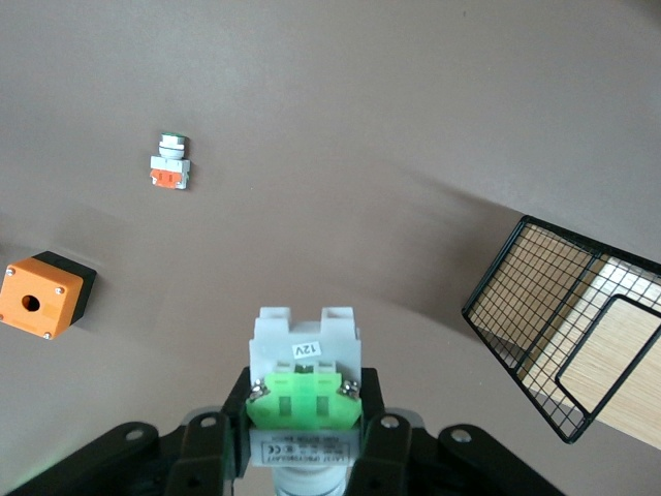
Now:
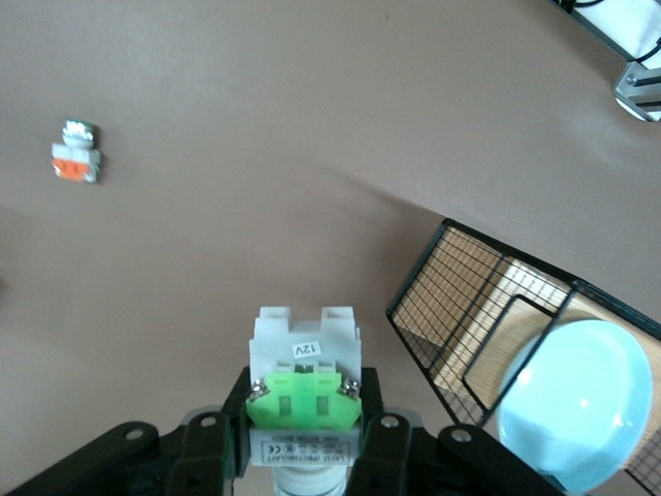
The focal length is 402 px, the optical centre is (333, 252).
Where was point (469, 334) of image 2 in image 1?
[561, 334]
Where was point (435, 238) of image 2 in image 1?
[513, 235]
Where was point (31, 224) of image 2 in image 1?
[130, 230]
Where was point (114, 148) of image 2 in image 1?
[202, 157]
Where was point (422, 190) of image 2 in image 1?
[500, 187]
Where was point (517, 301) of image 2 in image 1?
[618, 301]
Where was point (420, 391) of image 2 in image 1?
[497, 391]
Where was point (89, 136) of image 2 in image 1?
[181, 147]
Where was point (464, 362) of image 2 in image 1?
[556, 363]
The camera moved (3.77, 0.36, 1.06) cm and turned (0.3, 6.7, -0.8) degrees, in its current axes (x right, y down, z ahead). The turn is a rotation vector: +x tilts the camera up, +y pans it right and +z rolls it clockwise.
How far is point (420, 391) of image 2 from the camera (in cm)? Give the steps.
In image 1: (497, 391)
Lens distortion: small
With the camera's turn undone = (497, 391) rotated by (-0.3, -6.7, 0.8) degrees = (443, 390)
Disparity in x = 443 - 420 = 23 px
Pixels from centre = 443 - 333 = 110 px
Depth = (focal length × move right - pixels from centre × move ahead) / disparity = (402 × 3.77 - 110 × 1.06) / 23 = (1515.54 - 116.6) / 23 = 1398.94 / 23 = 60.8 cm
